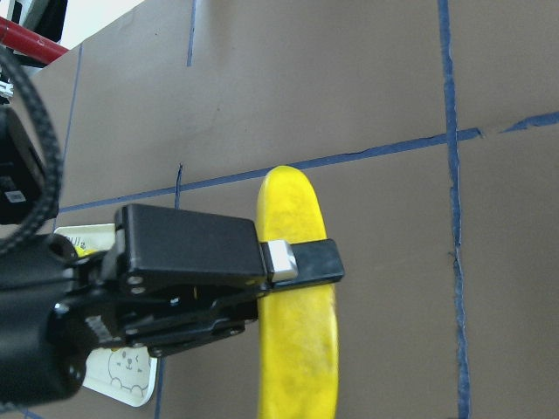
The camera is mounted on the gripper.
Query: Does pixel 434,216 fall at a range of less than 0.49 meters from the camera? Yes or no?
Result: yes
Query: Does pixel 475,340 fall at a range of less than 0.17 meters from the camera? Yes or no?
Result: no
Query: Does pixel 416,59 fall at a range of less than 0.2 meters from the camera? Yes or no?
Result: no
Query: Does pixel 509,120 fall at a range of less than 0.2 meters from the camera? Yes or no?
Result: no
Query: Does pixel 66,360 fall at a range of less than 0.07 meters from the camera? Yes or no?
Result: no
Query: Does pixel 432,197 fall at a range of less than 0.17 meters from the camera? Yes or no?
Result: no
